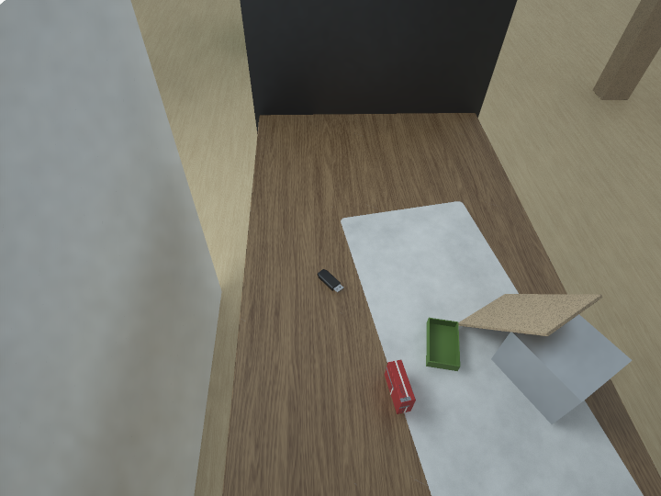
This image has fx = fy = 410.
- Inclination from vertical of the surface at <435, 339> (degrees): 90
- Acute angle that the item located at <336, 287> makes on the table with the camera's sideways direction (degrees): 49
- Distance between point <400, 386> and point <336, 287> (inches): 8
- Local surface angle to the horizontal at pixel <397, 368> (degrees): 1
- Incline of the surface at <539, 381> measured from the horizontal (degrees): 90
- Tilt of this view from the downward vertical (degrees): 40
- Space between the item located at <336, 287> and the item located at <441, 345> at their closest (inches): 5
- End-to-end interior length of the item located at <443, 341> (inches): 3
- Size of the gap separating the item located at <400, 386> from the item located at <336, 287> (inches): 6
